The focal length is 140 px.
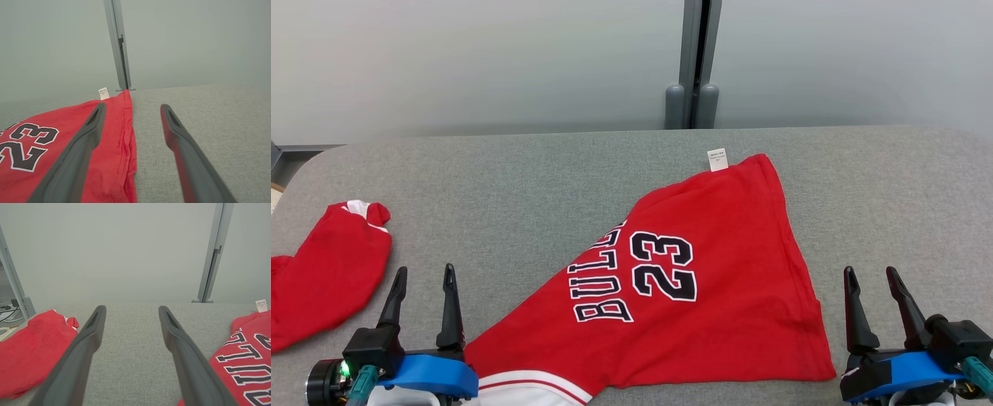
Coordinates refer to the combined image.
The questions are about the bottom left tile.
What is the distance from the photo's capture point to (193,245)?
594mm

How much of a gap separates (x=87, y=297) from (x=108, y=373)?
60.3 cm

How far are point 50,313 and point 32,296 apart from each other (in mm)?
674

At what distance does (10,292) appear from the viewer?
1.40 metres

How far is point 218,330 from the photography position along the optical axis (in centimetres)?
29.3

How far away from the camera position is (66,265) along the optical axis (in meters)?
0.68

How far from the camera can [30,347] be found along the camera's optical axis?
230 millimetres

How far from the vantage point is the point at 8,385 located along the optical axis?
175 millimetres

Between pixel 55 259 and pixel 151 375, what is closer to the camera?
pixel 151 375

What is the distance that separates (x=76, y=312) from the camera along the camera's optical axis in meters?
0.39

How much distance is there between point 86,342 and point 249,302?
0.88 meters

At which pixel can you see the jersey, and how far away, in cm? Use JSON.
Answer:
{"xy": [266, 338], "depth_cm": 22.8}

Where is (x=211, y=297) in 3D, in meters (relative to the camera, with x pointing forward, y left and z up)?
(0.707, -0.396, 0.034)

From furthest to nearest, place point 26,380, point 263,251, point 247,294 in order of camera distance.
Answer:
1. point 247,294
2. point 263,251
3. point 26,380

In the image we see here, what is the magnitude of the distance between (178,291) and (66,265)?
0.58m

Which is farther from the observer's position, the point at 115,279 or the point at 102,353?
the point at 115,279

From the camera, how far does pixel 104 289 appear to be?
28.58 inches

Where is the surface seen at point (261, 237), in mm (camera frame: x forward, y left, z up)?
(553, -538, 286)
